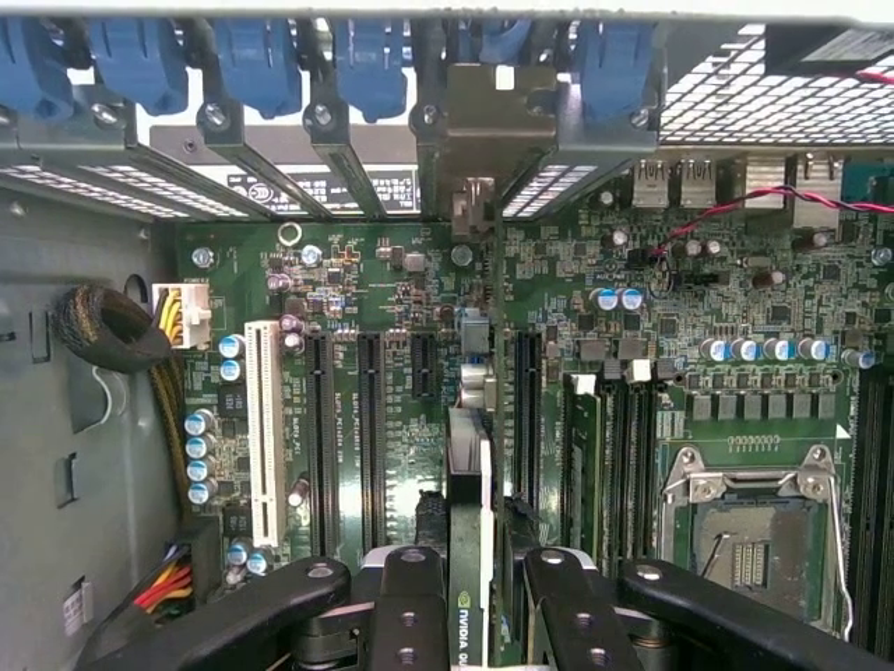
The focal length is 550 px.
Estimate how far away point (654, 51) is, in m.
0.10
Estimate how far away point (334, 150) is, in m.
0.11
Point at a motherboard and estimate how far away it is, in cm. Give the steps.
Pixel: (668, 397)
Edge pixels: (187, 373), (858, 424)
Apparent size = √((858 − 187)² + (424 − 373)²) = 673 px
Physical size ≈ 27.6 cm
Depth = focal length × physical size ÷ apparent size = 550 × 27.6 ÷ 673 = 22.6 cm
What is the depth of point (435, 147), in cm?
10.9
